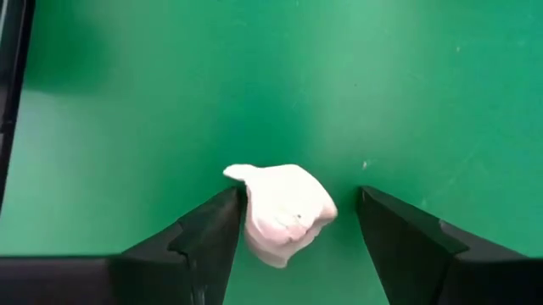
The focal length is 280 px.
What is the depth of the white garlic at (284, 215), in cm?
10.1
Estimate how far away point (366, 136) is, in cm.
10.8
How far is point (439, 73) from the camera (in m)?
0.106
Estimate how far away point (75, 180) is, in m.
0.110
